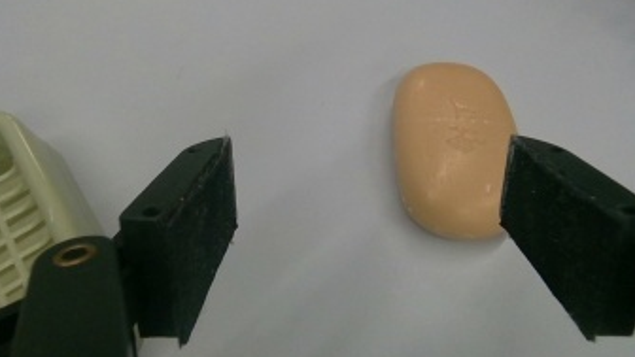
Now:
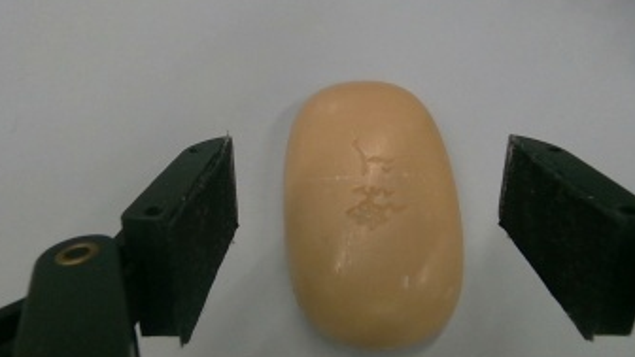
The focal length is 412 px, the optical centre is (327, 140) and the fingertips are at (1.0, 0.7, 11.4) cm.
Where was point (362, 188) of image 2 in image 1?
[456, 127]
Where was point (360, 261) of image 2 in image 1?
[456, 172]
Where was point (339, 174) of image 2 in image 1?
[439, 117]
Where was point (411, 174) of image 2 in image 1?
[489, 122]
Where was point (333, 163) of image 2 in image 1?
[435, 110]
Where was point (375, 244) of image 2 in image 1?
[467, 162]
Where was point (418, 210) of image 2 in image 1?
[496, 145]
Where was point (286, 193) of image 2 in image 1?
[395, 133]
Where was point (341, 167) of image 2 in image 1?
[440, 112]
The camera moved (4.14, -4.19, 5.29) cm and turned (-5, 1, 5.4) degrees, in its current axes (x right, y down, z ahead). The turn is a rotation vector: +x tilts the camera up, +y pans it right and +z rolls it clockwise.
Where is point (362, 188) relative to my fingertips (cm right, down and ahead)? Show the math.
In image 1: (456, 127)
Lens distortion: small
Without the rotation = (456, 127) rotated by (5, -1, -5.4) degrees = (446, 79)
Shift in y = 79 − 188 = -109 px
Pixels from centre = 79 − 140 = -61 px
Depth = (focal length × move down − pixels from centre × move ahead) ÷ shift = (412 × (-4.19) − (-61) × 5.29) ÷ (-109) = (-1726.28 − (-322.69)) ÷ (-109) = -1403.59 ÷ (-109) = 12.9 cm
Right of the camera = (x − centre x) × depth ÷ focal length = (362 − 327) × 12.9 ÷ 412 = 1.1 cm
Down from the camera = (y − centre y) × depth ÷ focal length = (188 − 140) × 12.9 ÷ 412 = 1.5 cm
From the fingertips = (right, down, depth) − fingertips = (1.1, 1.5, 12.9) − (1.0, 0.7, 11.4) = (0.1, 0.8, 1.5) cm
Between the fingers? maybe
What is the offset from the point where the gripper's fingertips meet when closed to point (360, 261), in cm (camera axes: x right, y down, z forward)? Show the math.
In image 1: (456, 172)
Lens distortion: small
Without the rotation = (456, 172) rotated by (5, -1, -5.4) degrees = (449, 124)
Shift in y = 124 − 261 = -137 px
Pixels from centre = 124 − 140 = -16 px
Depth = (focal length × move down − pixels from centre × move ahead) ÷ shift = (412 × (-4.19) − (-16) × 5.29) ÷ (-137) = (-1726.28 − (-84.64)) ÷ (-137) = -1641.64 ÷ (-137) = 12.0 cm
Right of the camera = (x − centre x) × depth ÷ focal length = (360 − 327) × 12.0 ÷ 412 = 1.0 cm
Down from the camera = (y − centre y) × depth ÷ focal length = (261 − 140) × 12.0 ÷ 412 = 3.5 cm
From the fingertips = (right, down, depth) − fingertips = (1.0, 3.5, 12.0) − (1.0, 0.7, 11.4) = (0.0, 2.8, 0.6) cm
Between the fingers? no
